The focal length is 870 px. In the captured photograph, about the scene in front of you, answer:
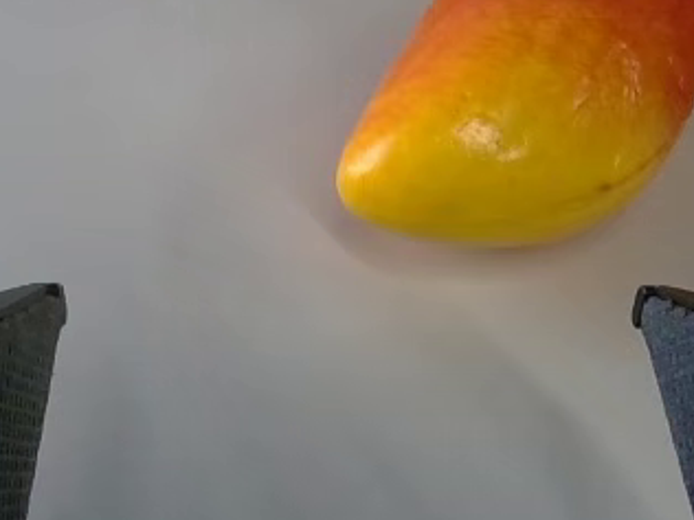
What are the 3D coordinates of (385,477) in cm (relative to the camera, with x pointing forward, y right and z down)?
(14.5, 0.6, 3.6)

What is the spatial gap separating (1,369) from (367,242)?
0.114 m

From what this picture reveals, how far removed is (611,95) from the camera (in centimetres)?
16.5

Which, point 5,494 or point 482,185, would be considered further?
point 482,185

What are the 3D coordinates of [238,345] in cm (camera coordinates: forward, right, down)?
(16.4, -2.1, 1.6)

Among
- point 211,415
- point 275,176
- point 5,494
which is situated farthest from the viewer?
point 275,176

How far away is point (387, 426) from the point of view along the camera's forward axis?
0.153m

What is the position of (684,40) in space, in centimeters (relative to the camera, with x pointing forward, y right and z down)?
(17.8, 6.7, -4.4)

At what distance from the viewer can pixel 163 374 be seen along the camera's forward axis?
6.16 inches

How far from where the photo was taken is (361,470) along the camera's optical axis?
0.478ft

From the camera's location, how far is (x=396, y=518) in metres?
0.140

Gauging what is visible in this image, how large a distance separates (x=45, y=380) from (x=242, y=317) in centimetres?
7.6

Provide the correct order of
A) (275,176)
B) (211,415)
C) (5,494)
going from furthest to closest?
(275,176) > (211,415) > (5,494)

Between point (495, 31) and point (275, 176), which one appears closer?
point (495, 31)

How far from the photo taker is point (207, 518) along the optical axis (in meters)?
0.134

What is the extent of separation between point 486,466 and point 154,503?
5.6 cm

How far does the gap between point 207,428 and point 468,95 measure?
2.98 inches

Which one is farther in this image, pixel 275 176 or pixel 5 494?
pixel 275 176

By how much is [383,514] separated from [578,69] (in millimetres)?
88

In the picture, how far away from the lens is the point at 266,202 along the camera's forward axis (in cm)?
19.5

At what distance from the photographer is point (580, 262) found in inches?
7.45

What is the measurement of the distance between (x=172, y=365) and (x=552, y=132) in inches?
3.22

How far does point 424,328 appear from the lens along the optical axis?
17.2cm
